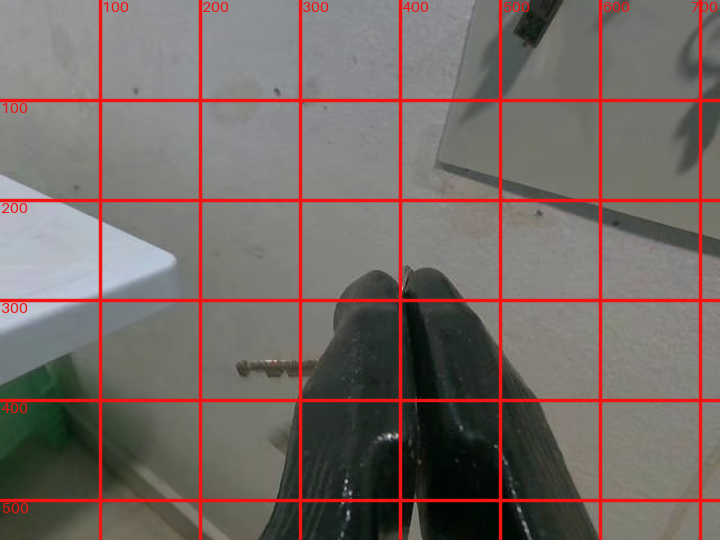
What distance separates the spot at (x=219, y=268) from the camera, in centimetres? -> 58.7 cm
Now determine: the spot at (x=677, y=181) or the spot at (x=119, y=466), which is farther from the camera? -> the spot at (x=119, y=466)
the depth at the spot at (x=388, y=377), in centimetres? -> 6.2 cm
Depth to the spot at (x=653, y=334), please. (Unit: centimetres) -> 33.3 cm
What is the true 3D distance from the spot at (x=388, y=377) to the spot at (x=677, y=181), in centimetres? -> 31.8 cm
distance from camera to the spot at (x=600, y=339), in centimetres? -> 35.4 cm
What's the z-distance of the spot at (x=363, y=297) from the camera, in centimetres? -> 8.3 cm
